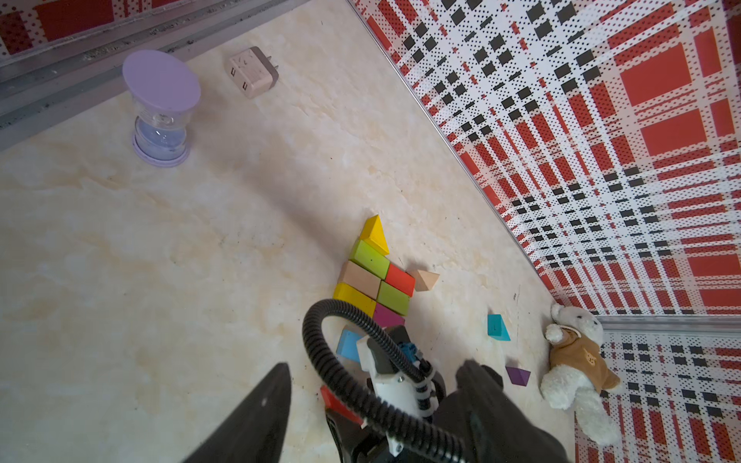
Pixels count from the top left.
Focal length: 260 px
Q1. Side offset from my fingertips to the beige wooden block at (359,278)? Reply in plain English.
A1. The lateral shift required before the jaws line up with the beige wooden block at (359,278) is 2.0 cm to the left.

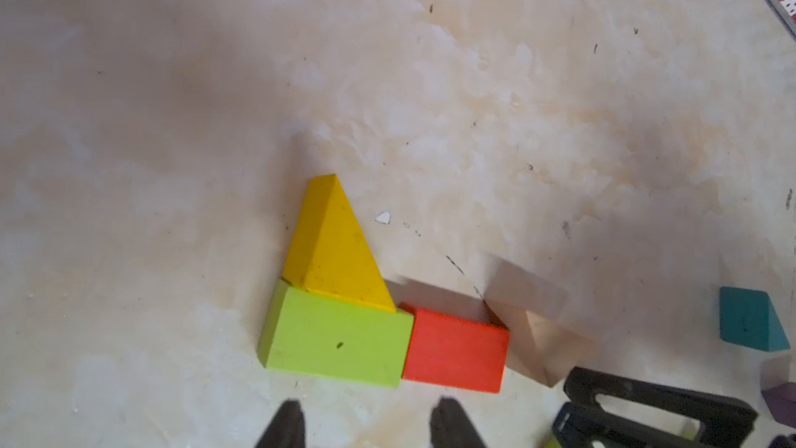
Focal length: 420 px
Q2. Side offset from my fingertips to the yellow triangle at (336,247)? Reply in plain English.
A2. The lateral shift required before the jaws line up with the yellow triangle at (336,247) is 1.0 cm to the left.

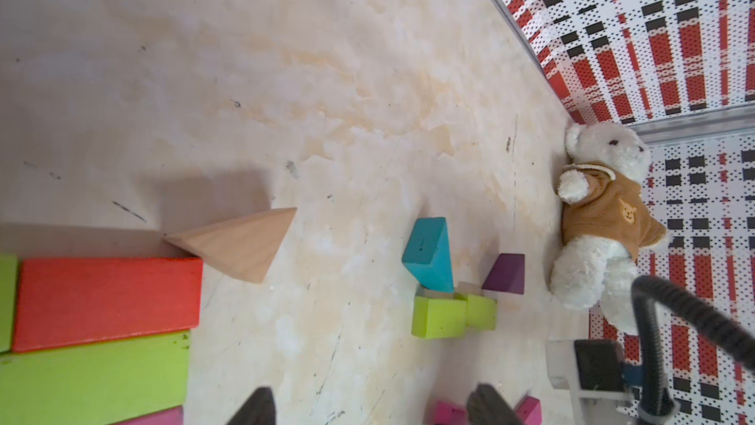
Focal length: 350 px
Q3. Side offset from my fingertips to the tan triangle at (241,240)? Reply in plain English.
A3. The lateral shift required before the jaws line up with the tan triangle at (241,240) is 5.8 cm to the left.

